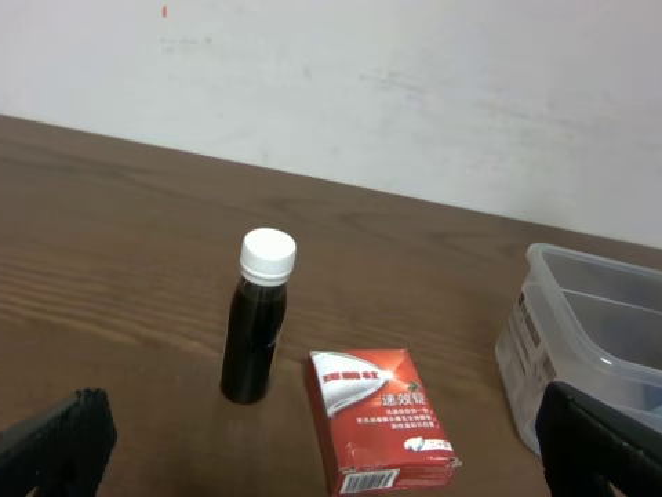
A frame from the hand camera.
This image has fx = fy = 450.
Q1. Give the depth of the red carton at column 381, row 420 relative to the camera. (in cm) Roughly is fine.
A1. 26 cm.

Q2. What is the distance between the camera and the point at column 392, row 100 in cm? Roughly is fine.
A2. 54 cm.

Q3. what is distance of the dark bottle at column 258, row 325 to the camera
(in cm) Roughly is fine.
A3. 25 cm.

Q4. So how far away from us is the point at column 177, row 293 in this picture in cm? Roughly is fine.
A4. 36 cm.

Q5. Which is nearer to us in this shot, the point at column 339, row 131 or the point at column 91, row 427?
A5. The point at column 91, row 427.

Q6. delta depth the point at column 446, row 29 vs the point at column 57, row 388 in cm? Roughly is fine.
A6. 24 cm.

Q7. The dark bottle at column 258, row 325 to the red carton at column 381, row 420, how far in cm? Roughly is fine.
A7. 9 cm.

